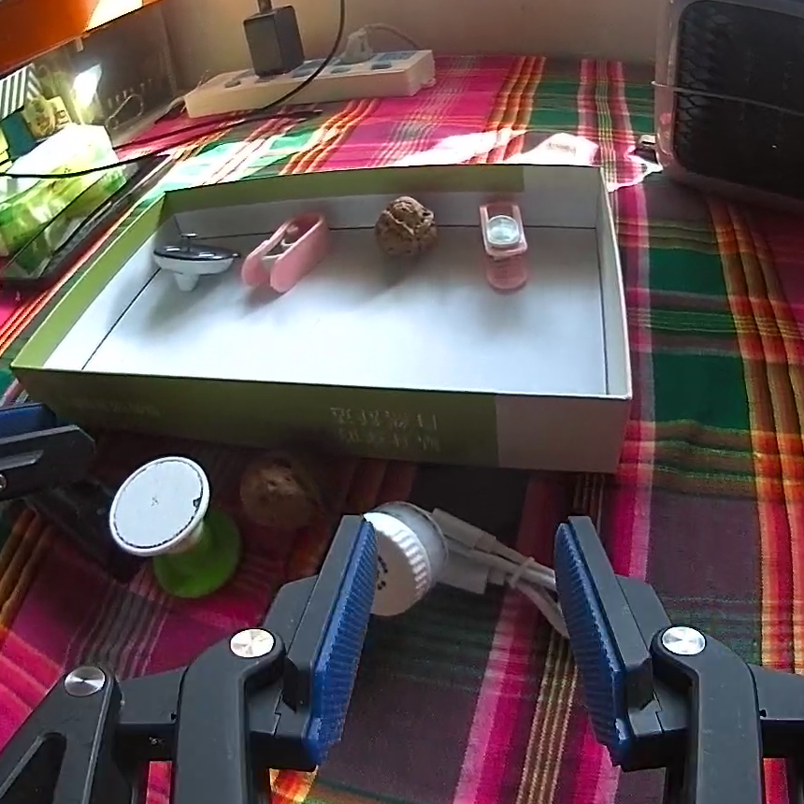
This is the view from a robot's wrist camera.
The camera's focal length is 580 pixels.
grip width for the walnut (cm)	2.7
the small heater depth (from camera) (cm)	22.7
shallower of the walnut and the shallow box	shallow box
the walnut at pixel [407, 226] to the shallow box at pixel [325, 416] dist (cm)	10.9
